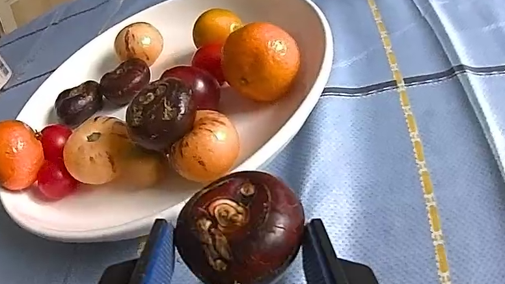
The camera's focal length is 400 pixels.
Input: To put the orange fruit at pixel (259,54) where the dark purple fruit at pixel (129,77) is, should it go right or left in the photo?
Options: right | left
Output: left
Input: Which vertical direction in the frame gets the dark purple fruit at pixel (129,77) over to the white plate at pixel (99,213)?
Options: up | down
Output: down
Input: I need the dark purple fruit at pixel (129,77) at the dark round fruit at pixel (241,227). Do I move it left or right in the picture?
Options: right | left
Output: right
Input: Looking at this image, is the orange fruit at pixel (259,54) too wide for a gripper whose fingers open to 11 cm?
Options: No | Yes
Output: No
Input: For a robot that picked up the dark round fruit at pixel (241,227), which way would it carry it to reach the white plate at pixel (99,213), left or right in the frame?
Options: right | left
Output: left
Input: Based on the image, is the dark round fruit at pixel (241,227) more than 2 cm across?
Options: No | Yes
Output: Yes
